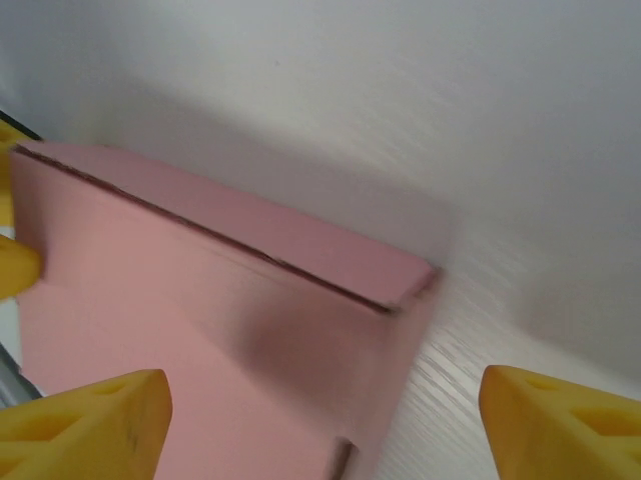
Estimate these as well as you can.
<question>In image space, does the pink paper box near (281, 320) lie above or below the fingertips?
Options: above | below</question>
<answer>above</answer>
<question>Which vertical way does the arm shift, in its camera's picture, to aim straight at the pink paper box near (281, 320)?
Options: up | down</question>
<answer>up</answer>
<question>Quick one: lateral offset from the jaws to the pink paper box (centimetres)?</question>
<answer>1.1 cm left</answer>
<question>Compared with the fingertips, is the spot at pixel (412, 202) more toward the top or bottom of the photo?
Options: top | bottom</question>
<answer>top</answer>
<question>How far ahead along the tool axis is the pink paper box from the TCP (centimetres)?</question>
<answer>0.9 cm</answer>
